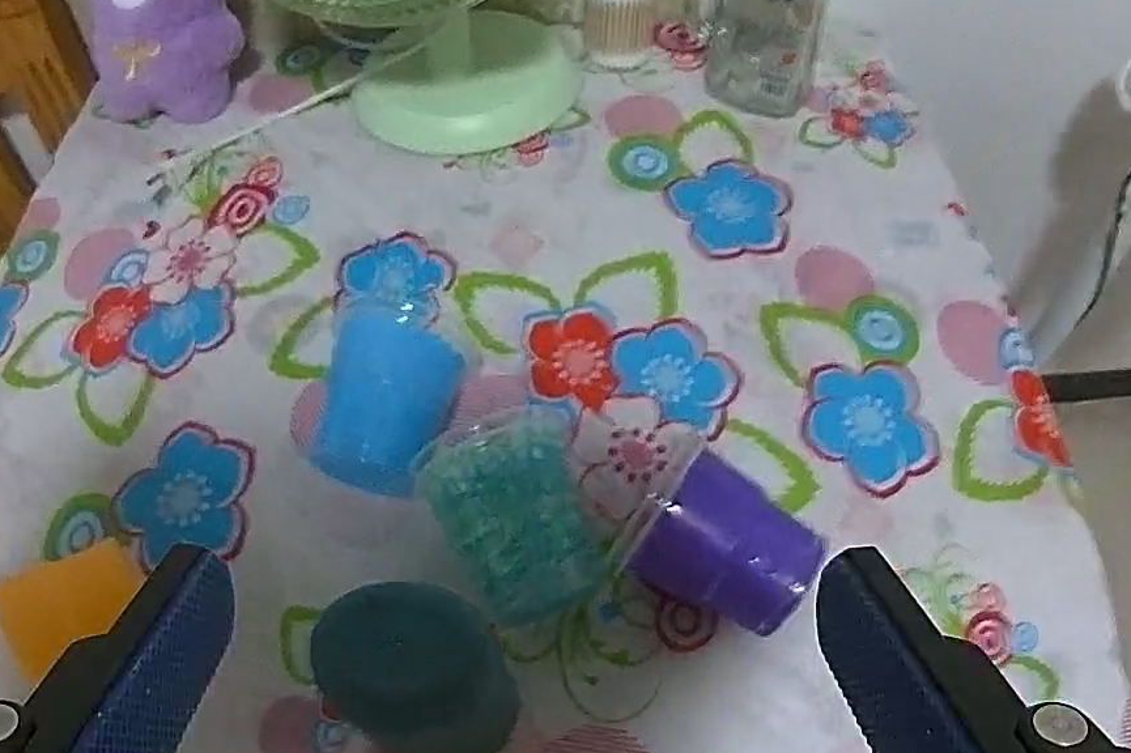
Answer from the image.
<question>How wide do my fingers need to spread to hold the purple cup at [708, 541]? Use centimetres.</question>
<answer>5.5</answer>
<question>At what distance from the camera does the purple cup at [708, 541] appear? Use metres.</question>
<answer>0.313</answer>
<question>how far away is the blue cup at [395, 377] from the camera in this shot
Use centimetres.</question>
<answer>37.4</answer>
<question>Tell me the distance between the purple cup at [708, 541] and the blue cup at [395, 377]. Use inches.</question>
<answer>6.3</answer>
